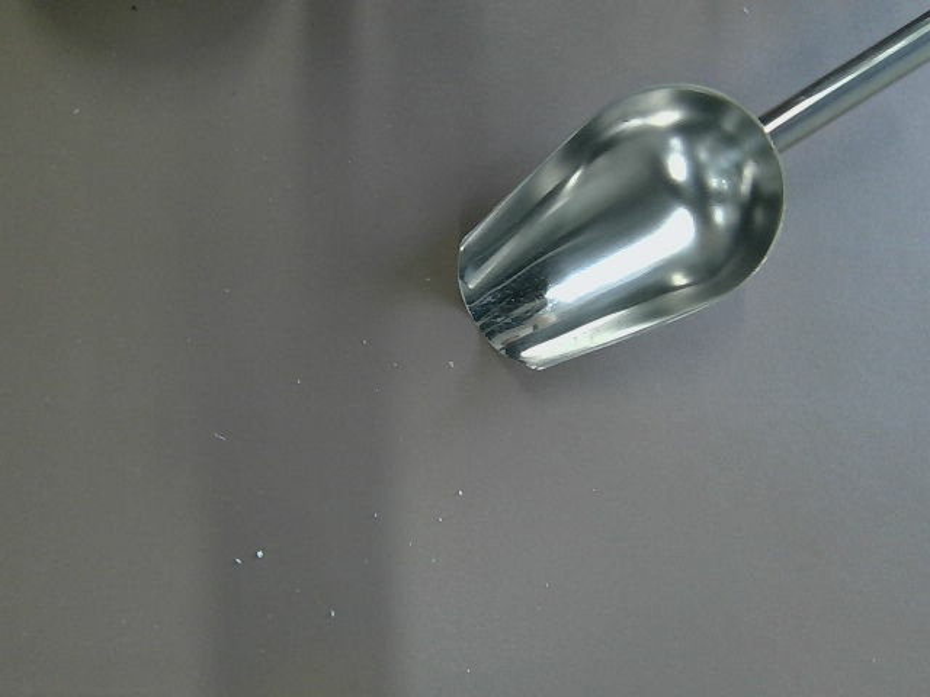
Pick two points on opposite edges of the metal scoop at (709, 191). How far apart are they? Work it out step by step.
Physical size ~ 8.9 cm
Edges: (668, 86), (745, 279)
Apparent size = sqrt((745 - 668)**2 + (279 - 86)**2) = 208 px
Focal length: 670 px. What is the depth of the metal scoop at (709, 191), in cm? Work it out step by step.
Depth = focal length * physical size / apparent size = 670 * 8.9 / 208 = 28.7 cm
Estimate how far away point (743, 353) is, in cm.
32.5
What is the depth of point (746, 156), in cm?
28.8
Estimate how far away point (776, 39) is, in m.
0.326
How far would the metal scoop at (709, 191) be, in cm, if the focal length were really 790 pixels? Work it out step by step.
Depth = focal length * physical size / apparent size = 790 * 8.9 / 208 = 33.8 cm
